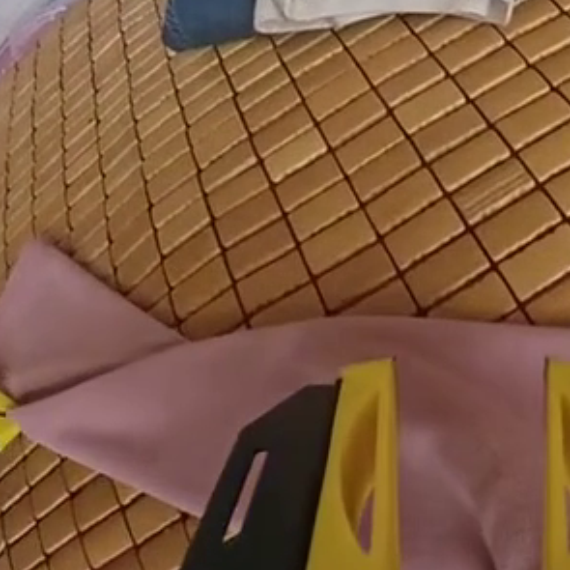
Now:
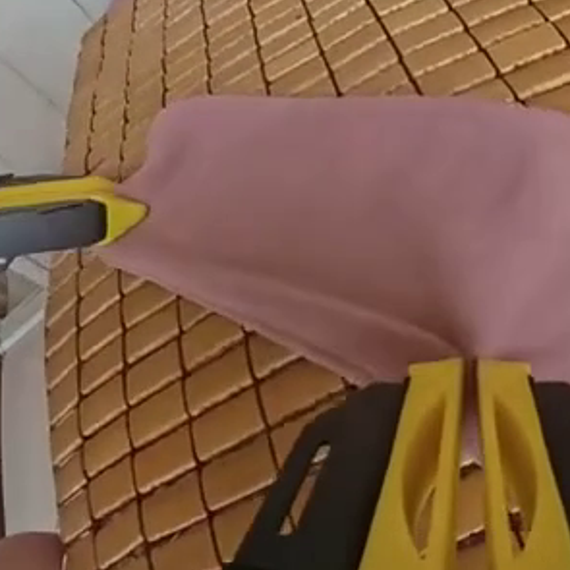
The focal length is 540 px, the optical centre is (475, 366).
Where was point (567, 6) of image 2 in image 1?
[257, 94]
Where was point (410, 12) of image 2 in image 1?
[155, 114]
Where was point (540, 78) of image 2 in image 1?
[223, 171]
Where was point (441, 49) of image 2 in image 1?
[166, 150]
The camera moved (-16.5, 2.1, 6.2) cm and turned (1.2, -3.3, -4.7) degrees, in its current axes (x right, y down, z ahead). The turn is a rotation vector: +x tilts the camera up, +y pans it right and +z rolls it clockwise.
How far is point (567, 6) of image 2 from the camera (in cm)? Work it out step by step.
Same point in image 1: (257, 94)
Lens distortion: too large to triangulate
Depth ≈ 26.7 cm
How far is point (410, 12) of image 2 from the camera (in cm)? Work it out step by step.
Same point in image 1: (155, 114)
Lens distortion: too large to triangulate
Depth ≈ 29.5 cm
